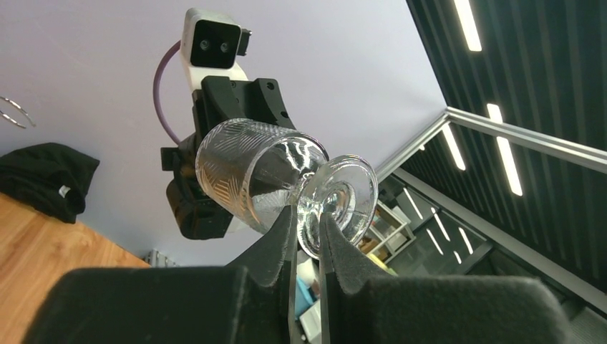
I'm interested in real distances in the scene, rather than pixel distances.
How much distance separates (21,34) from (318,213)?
2.382ft

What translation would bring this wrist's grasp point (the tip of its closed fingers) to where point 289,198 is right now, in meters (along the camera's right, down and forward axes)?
(-0.009, -0.007, 0.003)

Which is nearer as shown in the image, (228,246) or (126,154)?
(126,154)

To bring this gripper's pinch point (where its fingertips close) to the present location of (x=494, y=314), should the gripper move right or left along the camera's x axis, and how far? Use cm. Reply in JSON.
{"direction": "right", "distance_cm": 1.9}

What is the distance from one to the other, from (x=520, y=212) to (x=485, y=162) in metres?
0.740

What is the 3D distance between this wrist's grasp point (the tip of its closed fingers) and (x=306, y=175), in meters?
0.020

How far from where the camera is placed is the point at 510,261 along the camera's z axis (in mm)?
3993

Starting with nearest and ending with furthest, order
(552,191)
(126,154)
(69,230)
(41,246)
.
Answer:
(41,246)
(69,230)
(126,154)
(552,191)

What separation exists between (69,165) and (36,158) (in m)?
0.053

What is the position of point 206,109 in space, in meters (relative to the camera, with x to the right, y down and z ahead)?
(-0.081, -0.052, 0.242)

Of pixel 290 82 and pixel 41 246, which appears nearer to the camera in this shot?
pixel 41 246

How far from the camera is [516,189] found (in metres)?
3.133

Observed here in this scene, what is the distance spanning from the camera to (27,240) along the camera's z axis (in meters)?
0.516

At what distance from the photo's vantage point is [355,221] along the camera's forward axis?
164 mm

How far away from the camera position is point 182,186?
13.86 inches

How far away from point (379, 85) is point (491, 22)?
1691 millimetres

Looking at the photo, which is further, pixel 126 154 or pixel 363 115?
pixel 363 115

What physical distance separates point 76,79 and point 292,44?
0.460 metres

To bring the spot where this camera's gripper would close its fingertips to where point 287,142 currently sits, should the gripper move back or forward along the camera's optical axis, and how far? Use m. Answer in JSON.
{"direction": "forward", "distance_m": 0.019}

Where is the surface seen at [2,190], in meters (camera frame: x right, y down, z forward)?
(-0.541, 0.028, 0.539)

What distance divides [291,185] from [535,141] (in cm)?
79.4

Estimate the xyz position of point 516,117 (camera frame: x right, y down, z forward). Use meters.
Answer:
(1.644, -0.459, 2.424)

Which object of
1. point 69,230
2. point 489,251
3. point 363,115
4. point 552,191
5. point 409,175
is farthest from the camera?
point 409,175

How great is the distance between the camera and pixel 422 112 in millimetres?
962

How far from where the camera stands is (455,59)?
2556 mm

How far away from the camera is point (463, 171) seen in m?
3.893

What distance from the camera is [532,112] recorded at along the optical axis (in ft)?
7.353
